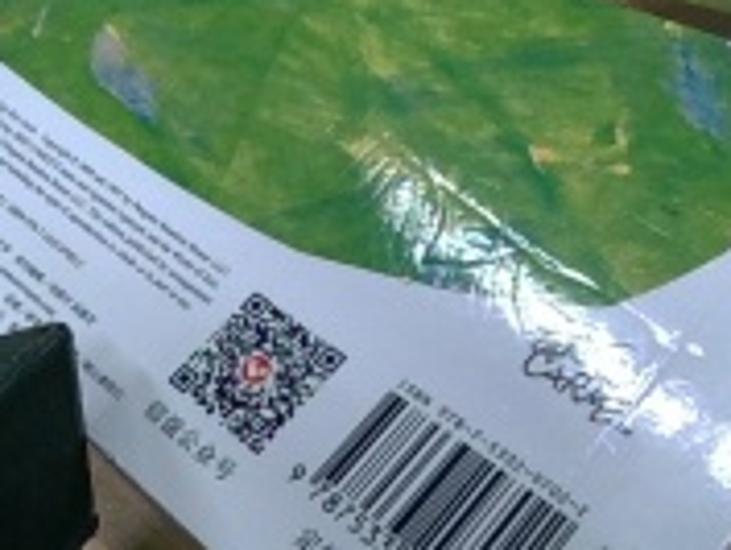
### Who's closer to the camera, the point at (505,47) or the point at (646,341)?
The point at (646,341)

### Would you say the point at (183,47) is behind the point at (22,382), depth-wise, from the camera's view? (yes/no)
Yes

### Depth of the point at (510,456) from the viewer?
Roughly 8.2 centimetres

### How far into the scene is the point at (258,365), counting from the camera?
Roughly 9.2 centimetres

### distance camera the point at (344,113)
Roughly 11.7 centimetres

